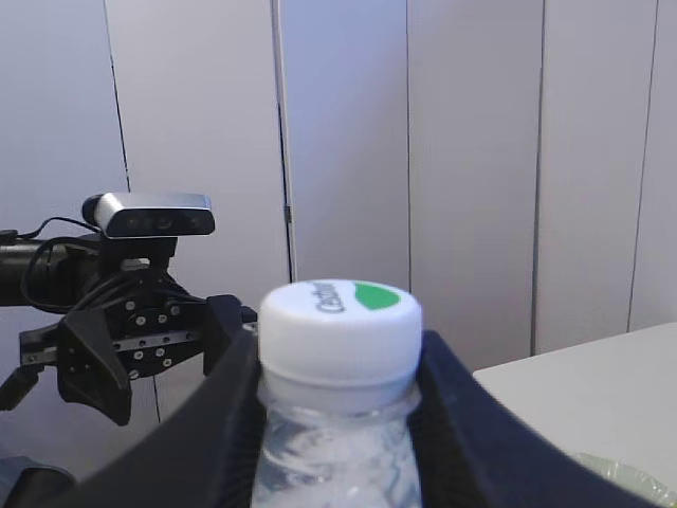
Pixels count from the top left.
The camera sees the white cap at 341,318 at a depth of nine centimetres.
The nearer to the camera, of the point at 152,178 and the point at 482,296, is the point at 152,178.
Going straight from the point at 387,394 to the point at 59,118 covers one hundred thirty-two centimetres.
